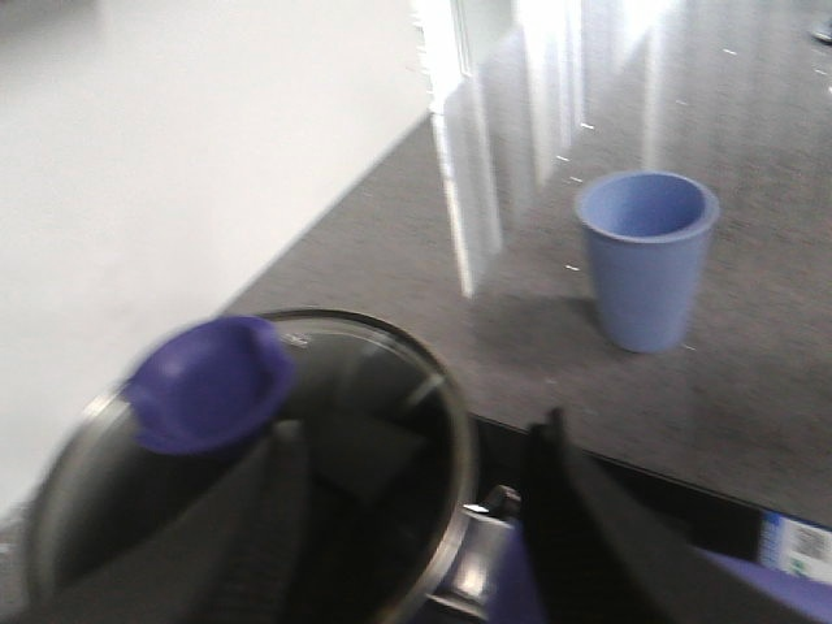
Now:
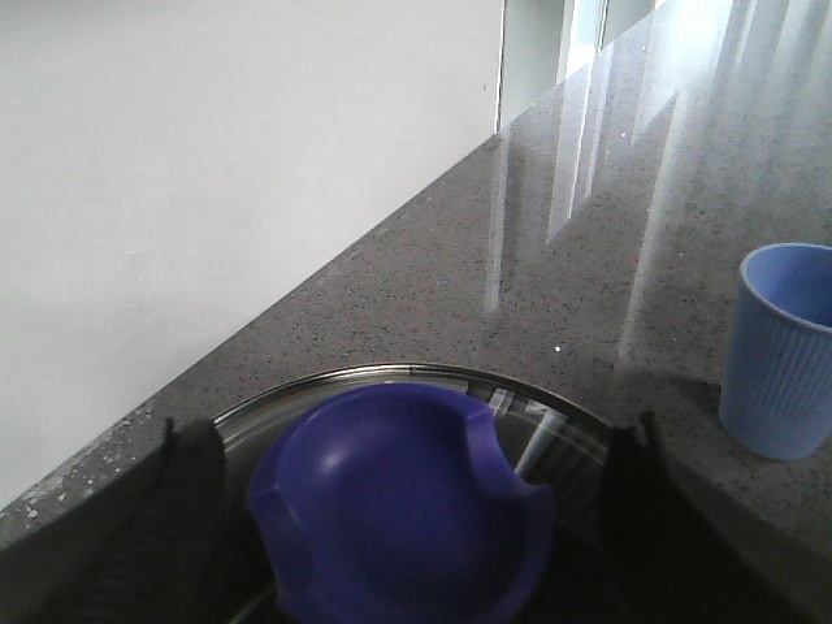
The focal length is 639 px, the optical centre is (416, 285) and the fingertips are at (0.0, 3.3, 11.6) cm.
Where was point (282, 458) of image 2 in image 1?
[148, 365]
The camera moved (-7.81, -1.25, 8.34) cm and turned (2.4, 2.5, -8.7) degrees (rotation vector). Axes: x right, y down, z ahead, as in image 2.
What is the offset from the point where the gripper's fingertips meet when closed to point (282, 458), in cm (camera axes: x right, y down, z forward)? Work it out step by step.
In image 1: (148, 365)
Lens distortion: small
Without the rotation = (148, 365) rotated by (-2.4, -2.5, 8.7) degrees = (102, 349)
Shift in x = 102 − 282 = -180 px
Pixels from centre = 102 − 416 = -314 px
Depth = (focal length × move right − pixels from centre × move ahead) / shift = (639 × (-7.81) − (-314) × 8.34) / (-180) = (-4990.59 − (-2618.76)) / (-180) = -2371.83 / (-180) = 13.2 cm
Right of the camera = (x − centre x) × depth / focal length = (282 − 416) × 13.2 / 639 = -2.8 cm
Down from the camera = (y − centre y) × depth / focal length = (458 − 285) × 13.2 / 639 = 3.6 cm
Offset = (right, down, depth) − fingertips = (-2.8, 3.6, 13.2) − (0.0, 3.3, 11.6) = (-2.8, 0.3, 1.6) cm
If I closed now, would that point be between the fingertips? maybe
